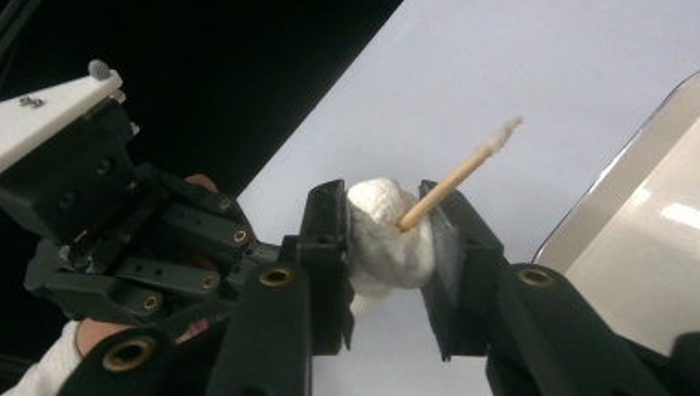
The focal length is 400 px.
From the camera's point of view, how much farther is the point at (523,187) than the point at (382,211)? A rough figure will do.
Answer: The extra depth of the point at (523,187) over the point at (382,211) is 14 cm.
From the camera's point of view, how much farther is the point at (187,160) than the point at (689,85)? A rough figure will do.
Answer: The extra depth of the point at (187,160) over the point at (689,85) is 85 cm.
From the camera's point of view, how much farther is the point at (248,158) than the point at (41,132)? A rough figure will do.
Answer: The extra depth of the point at (248,158) over the point at (41,132) is 95 cm.
